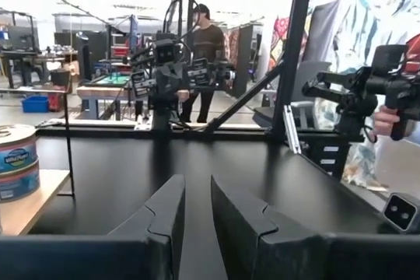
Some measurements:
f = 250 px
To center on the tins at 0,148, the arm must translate left.
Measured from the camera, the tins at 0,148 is 32 cm away.
